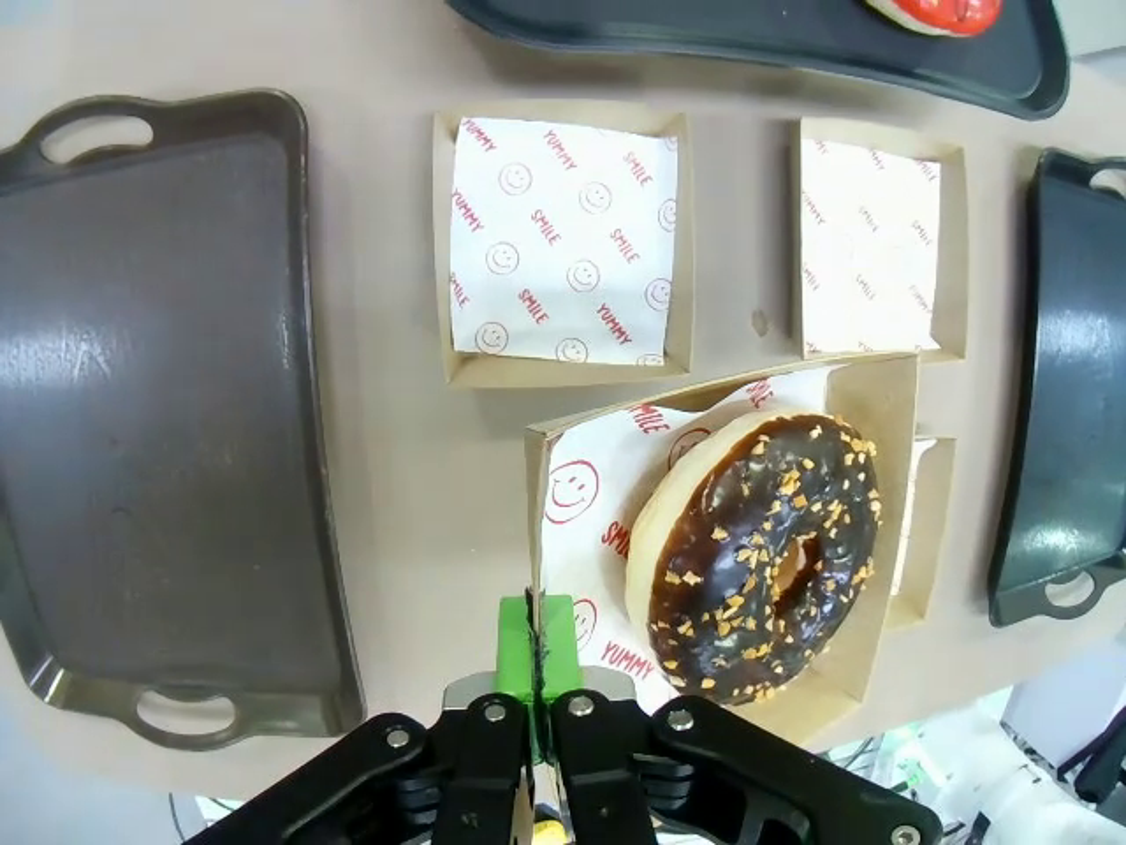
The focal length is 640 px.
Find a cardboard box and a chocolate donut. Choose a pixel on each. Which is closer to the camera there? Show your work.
Cardboard box: at (467, 370), depth ≈ 34.4 cm
Chocolate donut: at (776, 484), depth ≈ 15.5 cm
Compare the depths: 15.5 < 34.4
Closer to the camera: chocolate donut
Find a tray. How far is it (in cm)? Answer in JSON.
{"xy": [169, 546], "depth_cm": 34.7}
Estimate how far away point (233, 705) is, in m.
0.380
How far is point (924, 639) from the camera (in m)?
0.456
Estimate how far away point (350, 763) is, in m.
0.085
